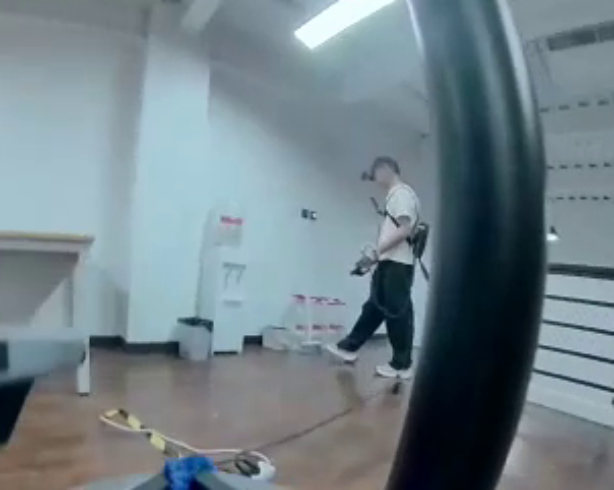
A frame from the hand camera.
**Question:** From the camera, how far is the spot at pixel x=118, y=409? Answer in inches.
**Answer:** 38 in.

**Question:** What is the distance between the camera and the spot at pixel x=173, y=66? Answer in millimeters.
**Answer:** 2300 mm.

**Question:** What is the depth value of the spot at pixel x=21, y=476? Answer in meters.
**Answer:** 0.41 m.

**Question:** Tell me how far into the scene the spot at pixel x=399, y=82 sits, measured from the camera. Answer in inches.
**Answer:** 126 in.

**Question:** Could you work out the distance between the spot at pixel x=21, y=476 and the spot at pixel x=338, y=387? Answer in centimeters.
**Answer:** 179 cm.

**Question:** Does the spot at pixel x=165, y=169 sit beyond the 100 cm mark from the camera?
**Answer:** Yep.

